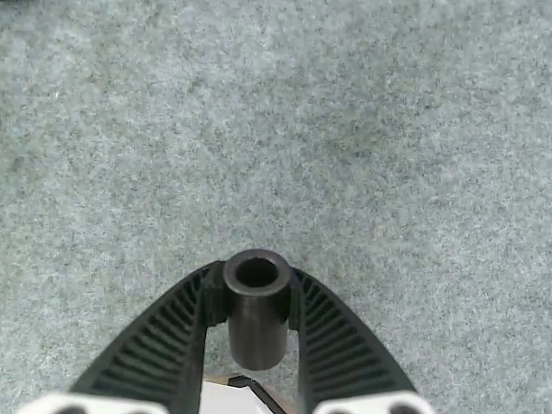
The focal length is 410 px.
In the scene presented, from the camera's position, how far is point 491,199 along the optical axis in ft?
0.874

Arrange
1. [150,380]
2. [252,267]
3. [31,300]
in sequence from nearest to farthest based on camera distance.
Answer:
[150,380]
[252,267]
[31,300]

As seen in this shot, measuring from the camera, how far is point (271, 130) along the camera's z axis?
25.4cm

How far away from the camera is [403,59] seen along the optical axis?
26.2cm

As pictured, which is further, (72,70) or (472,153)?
(472,153)

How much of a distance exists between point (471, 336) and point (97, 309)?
0.235 m

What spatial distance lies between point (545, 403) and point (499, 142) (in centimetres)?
17.6

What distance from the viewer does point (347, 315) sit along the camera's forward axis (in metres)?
0.105

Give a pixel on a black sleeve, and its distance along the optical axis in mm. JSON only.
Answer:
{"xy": [257, 319], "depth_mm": 122}

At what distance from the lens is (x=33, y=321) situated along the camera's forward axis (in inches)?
9.50

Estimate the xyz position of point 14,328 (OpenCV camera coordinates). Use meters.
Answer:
(-0.153, 0.071, 0.240)

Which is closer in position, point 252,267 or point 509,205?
point 252,267

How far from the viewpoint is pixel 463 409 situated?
263 mm

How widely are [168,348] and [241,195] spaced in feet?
0.537

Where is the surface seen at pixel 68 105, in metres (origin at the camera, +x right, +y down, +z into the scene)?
(-0.123, -0.060, 0.244)

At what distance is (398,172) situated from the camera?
0.261 metres

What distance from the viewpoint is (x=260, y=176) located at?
0.253 metres

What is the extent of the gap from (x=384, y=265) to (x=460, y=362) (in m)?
0.081
